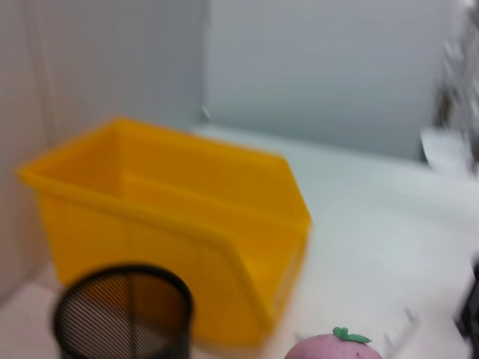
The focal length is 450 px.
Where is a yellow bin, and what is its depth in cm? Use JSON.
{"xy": [210, 211], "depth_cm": 47.6}
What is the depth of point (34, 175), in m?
0.371
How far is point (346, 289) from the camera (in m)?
0.465
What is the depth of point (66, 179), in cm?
41.3
